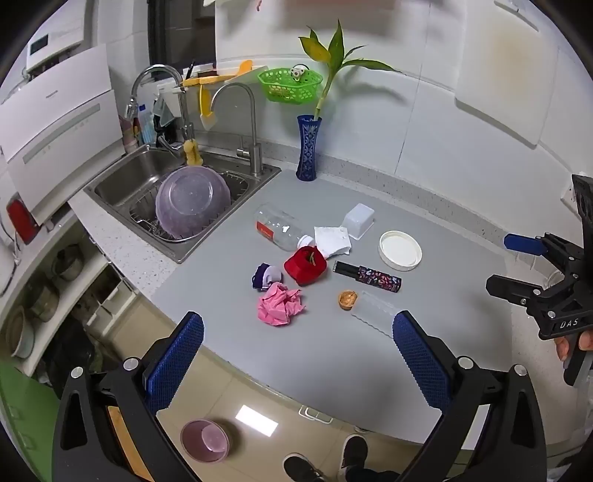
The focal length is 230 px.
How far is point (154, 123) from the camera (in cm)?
69.9
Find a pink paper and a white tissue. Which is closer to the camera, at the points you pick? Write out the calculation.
Pink paper: at (281, 303), depth ≈ 32.1 cm
White tissue: at (332, 241), depth ≈ 42.8 cm
Compare the depths: 32.1 < 42.8
Closer: pink paper
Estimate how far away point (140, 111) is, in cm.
70.7
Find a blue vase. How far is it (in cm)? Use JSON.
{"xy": [307, 126], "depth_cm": 47.7}
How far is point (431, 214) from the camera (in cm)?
54.3
